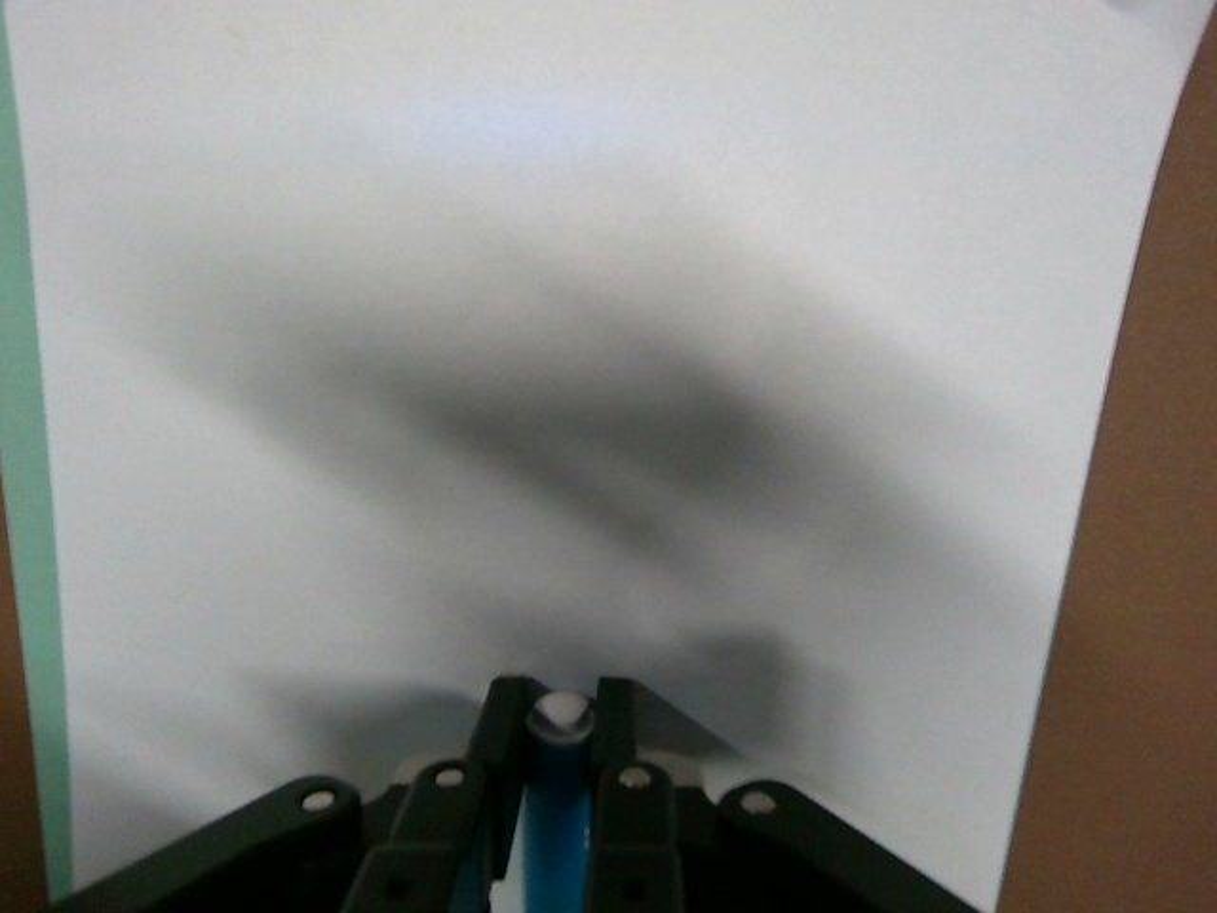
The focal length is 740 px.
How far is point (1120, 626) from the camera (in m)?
0.151
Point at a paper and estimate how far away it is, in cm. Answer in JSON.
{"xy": [571, 288], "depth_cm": 14.0}
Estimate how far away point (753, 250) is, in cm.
13.7
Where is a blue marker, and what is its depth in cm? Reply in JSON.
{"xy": [560, 809], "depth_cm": 14.2}
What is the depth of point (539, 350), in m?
0.142
